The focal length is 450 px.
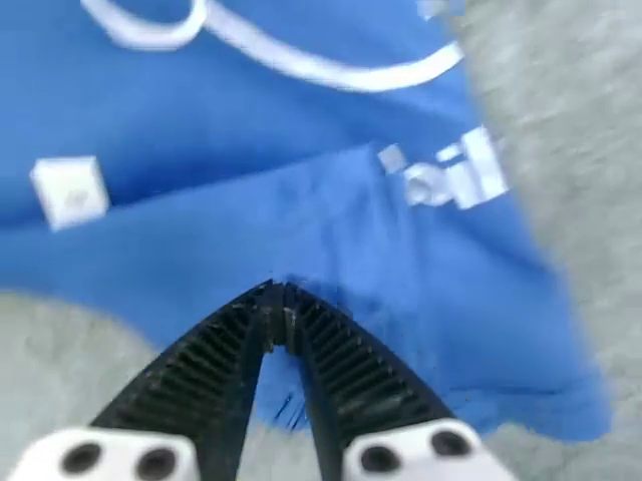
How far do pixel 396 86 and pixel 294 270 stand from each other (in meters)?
0.06

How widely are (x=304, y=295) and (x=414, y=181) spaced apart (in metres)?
0.05

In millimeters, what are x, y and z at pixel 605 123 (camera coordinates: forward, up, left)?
(133, 32, -84)

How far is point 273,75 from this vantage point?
123 millimetres

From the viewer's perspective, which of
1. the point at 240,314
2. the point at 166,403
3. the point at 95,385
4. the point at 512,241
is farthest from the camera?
the point at 95,385

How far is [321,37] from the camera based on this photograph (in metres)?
0.12

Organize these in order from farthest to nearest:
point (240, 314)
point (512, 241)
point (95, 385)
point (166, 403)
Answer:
point (95, 385) → point (512, 241) → point (240, 314) → point (166, 403)

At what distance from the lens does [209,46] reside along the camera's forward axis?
0.12m

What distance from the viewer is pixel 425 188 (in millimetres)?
135

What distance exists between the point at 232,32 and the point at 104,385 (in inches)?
5.50

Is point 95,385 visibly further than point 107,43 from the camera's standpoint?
Yes

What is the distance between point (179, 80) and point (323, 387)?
8.8 centimetres

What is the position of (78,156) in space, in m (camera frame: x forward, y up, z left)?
(0.129, 0.022, 0.067)

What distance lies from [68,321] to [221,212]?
0.08 m

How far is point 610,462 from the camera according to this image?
195 millimetres

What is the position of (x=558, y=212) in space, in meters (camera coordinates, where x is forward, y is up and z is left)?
(0.145, 0.007, -0.077)

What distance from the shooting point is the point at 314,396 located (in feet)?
0.32

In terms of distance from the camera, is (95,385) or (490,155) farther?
(95,385)

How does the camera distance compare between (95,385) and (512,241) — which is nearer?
(512,241)

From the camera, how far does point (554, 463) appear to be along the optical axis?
0.20 meters

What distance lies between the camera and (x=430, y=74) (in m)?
0.13

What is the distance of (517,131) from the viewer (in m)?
0.13
